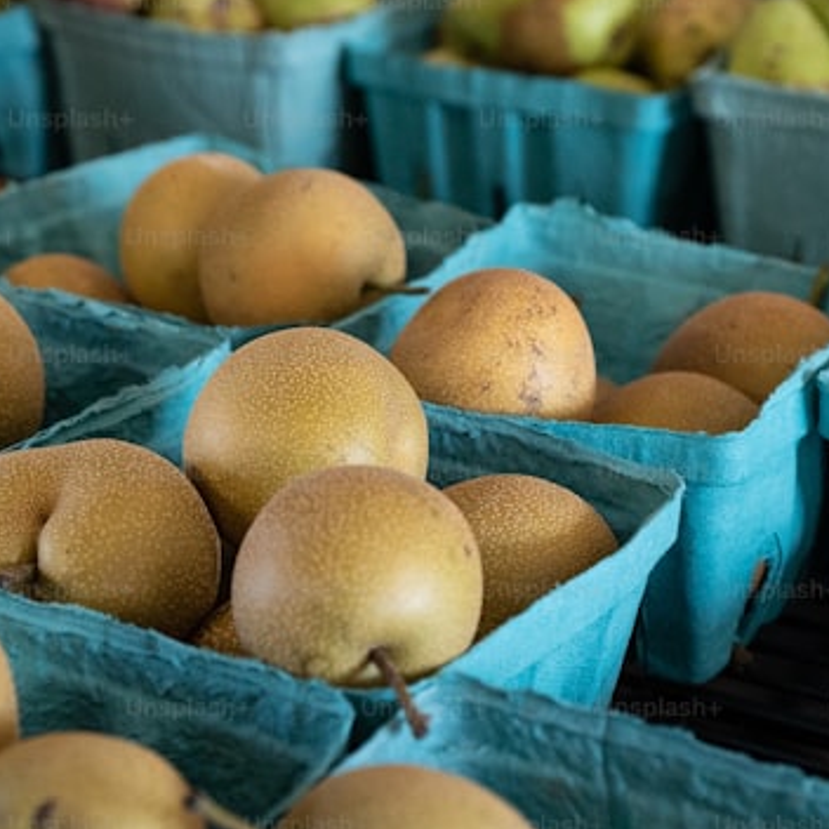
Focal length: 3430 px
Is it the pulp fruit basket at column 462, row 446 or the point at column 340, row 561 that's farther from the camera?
The pulp fruit basket at column 462, row 446

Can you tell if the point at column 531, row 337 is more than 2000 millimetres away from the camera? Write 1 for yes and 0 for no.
0

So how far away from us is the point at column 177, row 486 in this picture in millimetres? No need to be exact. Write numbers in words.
Nine hundred ten millimetres

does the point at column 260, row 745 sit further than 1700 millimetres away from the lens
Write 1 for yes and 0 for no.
0

